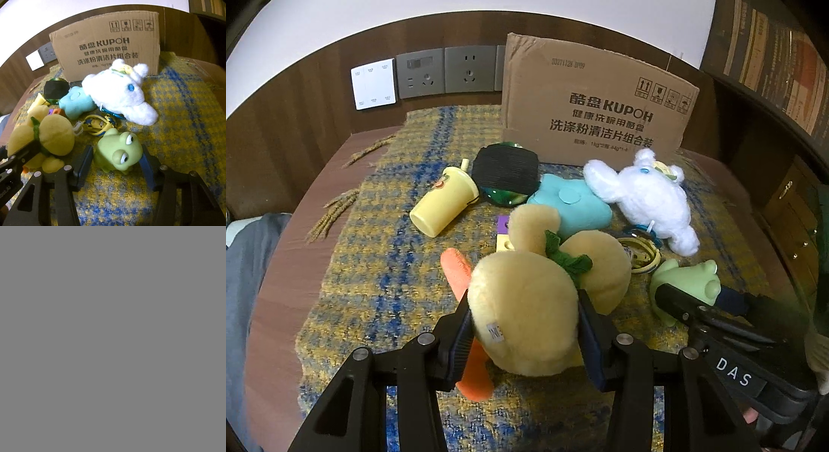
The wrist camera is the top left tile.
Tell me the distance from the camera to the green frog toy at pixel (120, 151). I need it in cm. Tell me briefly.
Roughly 8.9 centimeters from the viewpoint.
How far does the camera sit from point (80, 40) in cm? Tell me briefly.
Roughly 17.7 centimeters.
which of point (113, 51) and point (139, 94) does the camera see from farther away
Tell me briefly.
Point (113, 51) sits farther back.
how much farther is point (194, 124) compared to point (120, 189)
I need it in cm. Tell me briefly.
Point (194, 124) sits 3.4 centimeters further back.
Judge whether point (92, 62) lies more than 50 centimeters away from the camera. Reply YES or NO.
NO
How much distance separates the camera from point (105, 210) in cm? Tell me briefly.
It's about 8.5 centimeters away.
